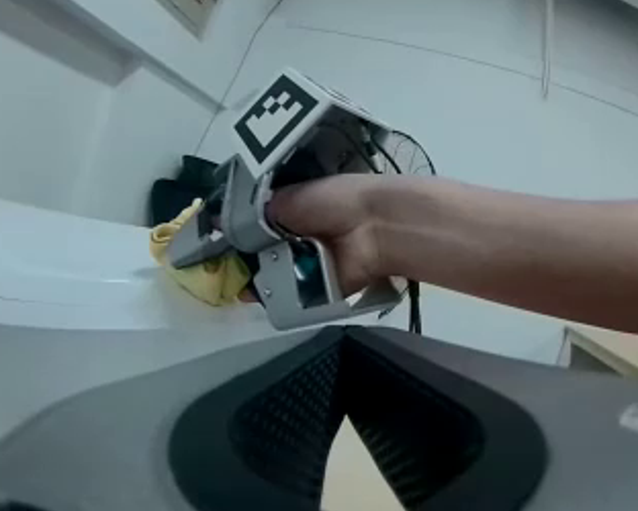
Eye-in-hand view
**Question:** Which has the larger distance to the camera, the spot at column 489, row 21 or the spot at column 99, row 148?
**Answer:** the spot at column 489, row 21

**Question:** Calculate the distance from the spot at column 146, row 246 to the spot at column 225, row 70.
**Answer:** 151 cm

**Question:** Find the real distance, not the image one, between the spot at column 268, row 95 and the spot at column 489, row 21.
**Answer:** 208 cm

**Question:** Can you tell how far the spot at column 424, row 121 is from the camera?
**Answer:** 156 cm

